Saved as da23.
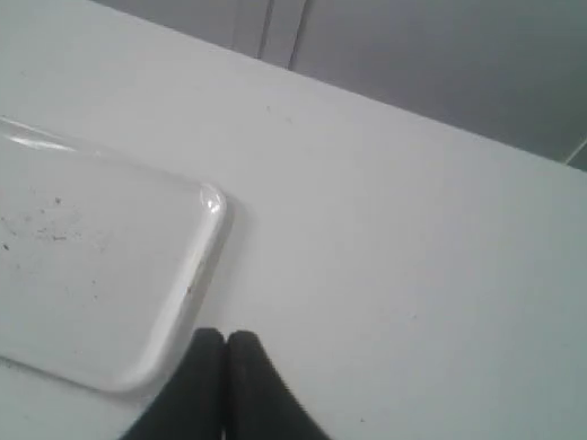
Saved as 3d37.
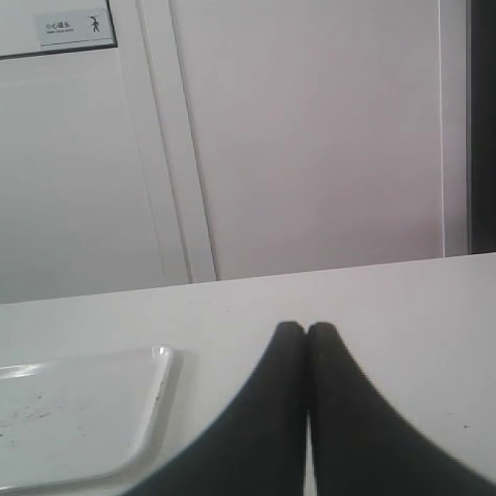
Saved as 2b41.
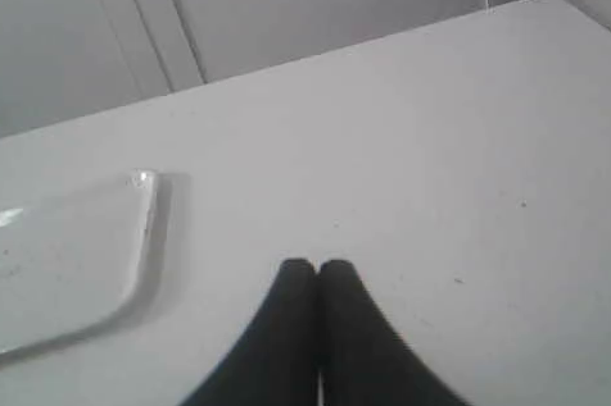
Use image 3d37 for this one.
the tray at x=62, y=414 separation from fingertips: 43.0 cm.
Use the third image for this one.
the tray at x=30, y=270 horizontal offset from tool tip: 20.5 cm to the left.
